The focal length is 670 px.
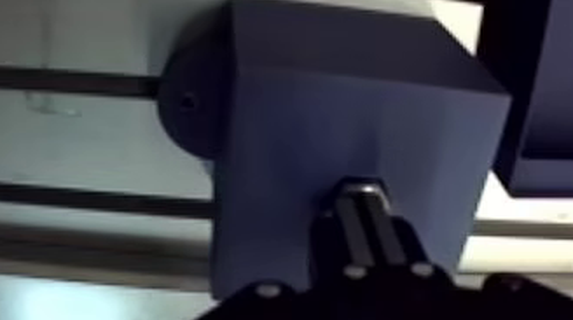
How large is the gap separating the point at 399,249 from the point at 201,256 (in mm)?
139

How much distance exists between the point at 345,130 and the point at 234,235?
0.043 meters

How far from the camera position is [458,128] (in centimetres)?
17.7

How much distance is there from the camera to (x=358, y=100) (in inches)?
6.72

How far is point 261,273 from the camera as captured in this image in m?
0.193

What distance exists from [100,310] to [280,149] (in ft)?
0.446

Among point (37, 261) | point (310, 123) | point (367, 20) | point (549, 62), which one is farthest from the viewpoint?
point (37, 261)

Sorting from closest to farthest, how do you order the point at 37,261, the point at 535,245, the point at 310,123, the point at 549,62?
the point at 310,123 < the point at 549,62 < the point at 37,261 < the point at 535,245

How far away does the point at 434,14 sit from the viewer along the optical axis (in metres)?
0.234

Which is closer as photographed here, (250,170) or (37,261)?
(250,170)

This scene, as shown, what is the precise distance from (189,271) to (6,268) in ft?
0.251

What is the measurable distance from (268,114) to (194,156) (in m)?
0.075

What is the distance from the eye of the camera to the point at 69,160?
0.247 m

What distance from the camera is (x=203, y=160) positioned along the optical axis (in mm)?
240

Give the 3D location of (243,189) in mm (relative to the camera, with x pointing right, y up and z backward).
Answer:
(-11, -8, -180)

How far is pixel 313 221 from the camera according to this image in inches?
6.92

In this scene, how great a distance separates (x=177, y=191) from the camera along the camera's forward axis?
0.846ft

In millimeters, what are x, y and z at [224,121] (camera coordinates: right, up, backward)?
(-17, 10, -181)

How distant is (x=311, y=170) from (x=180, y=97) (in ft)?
0.230

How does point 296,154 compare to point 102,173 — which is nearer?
point 296,154

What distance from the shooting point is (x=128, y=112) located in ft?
0.789

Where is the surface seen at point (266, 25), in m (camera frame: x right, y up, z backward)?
(-0.006, 0.040, -0.196)

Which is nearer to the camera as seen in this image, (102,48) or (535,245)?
(102,48)
